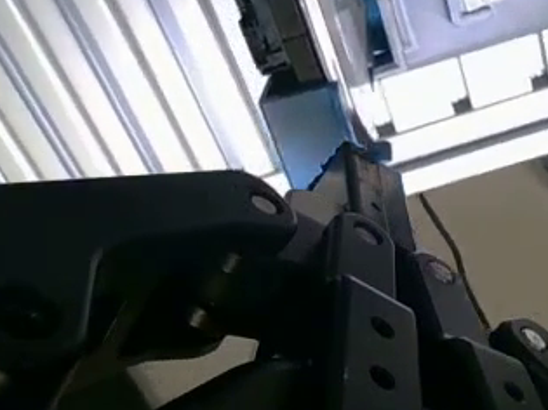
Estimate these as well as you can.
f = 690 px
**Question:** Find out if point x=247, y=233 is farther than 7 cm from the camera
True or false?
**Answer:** true

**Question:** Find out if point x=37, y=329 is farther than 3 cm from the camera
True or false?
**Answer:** true

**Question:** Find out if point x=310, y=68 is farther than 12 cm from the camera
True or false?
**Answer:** true

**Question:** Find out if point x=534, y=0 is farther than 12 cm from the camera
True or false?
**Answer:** true

